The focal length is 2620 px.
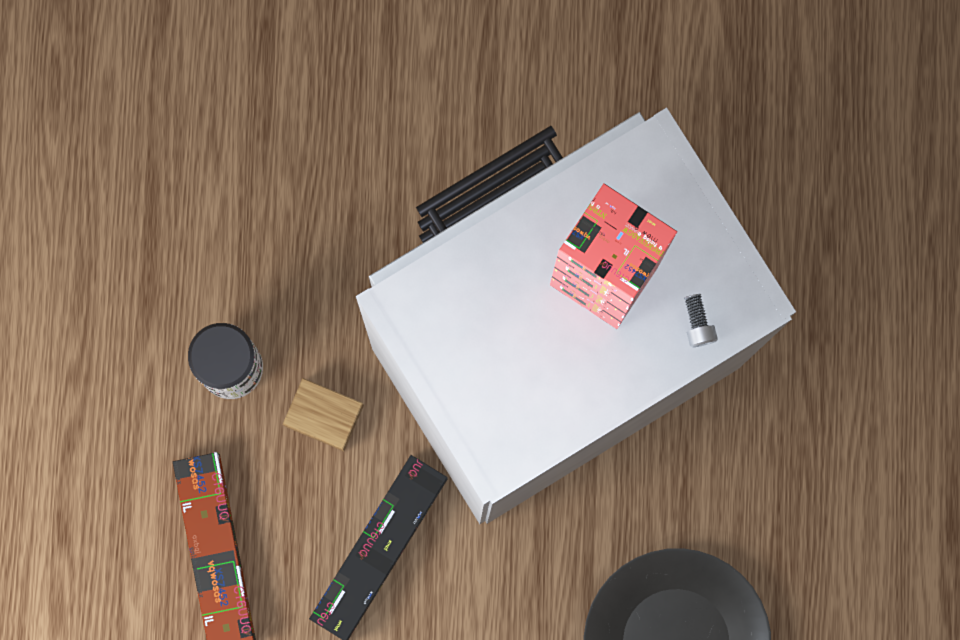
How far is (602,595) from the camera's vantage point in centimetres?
266.4

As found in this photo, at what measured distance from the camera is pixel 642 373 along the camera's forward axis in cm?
226.9

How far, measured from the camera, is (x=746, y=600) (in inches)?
105.00

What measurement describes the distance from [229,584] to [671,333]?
61.6cm

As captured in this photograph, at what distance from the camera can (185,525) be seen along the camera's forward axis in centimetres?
265.2

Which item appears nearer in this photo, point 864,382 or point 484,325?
point 484,325

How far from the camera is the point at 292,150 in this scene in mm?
2734

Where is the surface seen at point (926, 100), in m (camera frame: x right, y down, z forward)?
(0.468, -0.230, 2.745)

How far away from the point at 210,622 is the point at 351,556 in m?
0.16

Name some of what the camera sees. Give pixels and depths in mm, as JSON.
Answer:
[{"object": "can", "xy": [225, 360], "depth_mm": 2585}, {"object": "box", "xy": [611, 255], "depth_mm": 2065}]

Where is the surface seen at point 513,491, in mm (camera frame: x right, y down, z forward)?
(29, 149, 2273)

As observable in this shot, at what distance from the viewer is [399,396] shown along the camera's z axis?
270.4cm

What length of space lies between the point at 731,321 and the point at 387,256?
1.805 feet

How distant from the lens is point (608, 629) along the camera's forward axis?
2667mm

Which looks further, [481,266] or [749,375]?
[749,375]

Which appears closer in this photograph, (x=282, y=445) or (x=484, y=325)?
(x=484, y=325)

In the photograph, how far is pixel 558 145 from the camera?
273.6 cm

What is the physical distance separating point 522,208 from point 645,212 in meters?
0.24
